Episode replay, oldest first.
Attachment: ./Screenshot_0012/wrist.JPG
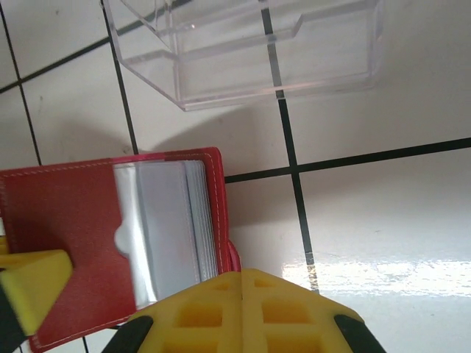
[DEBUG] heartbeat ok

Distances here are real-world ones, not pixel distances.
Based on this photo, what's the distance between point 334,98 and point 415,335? Looks like 119 mm.
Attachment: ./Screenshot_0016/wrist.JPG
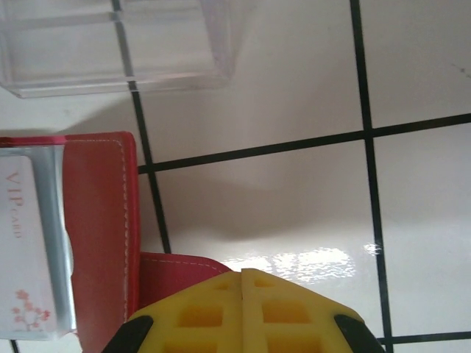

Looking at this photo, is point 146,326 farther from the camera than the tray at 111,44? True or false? False.
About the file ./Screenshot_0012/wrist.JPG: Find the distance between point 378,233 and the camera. 136 mm.
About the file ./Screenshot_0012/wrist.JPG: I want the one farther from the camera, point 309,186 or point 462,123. That would be point 309,186.
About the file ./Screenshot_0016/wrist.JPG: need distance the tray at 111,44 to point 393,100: Looks like 126 mm.
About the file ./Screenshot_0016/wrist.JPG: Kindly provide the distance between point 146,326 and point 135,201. The distance is about 59 mm.
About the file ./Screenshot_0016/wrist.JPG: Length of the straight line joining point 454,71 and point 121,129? approx 146 mm
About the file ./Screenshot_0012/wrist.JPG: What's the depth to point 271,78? Roughly 145 mm from the viewpoint.
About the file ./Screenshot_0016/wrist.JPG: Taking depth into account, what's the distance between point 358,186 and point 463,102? My estimate is 54 mm.
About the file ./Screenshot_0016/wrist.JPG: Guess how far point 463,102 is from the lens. 119 mm or so.
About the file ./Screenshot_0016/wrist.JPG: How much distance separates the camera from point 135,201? 112 mm from the camera.
